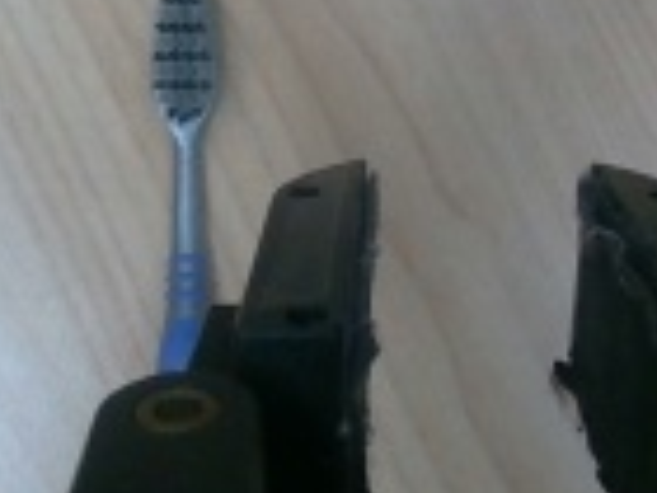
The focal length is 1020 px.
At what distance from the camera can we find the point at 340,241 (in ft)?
0.292

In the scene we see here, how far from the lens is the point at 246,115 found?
21.4cm

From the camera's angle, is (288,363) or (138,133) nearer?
(288,363)

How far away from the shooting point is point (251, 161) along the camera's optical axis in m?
0.215

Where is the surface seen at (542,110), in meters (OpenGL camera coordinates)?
(0.047, 0.030, -0.223)

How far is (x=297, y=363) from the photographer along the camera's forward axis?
0.076 m

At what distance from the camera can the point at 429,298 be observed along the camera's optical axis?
0.726ft

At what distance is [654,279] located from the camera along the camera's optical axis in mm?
85

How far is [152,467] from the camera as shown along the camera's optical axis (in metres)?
0.067

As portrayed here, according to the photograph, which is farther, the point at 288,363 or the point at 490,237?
the point at 490,237

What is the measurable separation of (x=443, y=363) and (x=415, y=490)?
28 mm

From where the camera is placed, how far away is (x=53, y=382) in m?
0.212

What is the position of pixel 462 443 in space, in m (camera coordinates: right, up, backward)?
(0.029, -0.043, -0.224)

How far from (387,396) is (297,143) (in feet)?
0.189

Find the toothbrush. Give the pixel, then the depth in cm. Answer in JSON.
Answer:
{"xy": [185, 138], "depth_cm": 20.9}

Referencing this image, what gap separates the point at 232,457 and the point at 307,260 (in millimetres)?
23
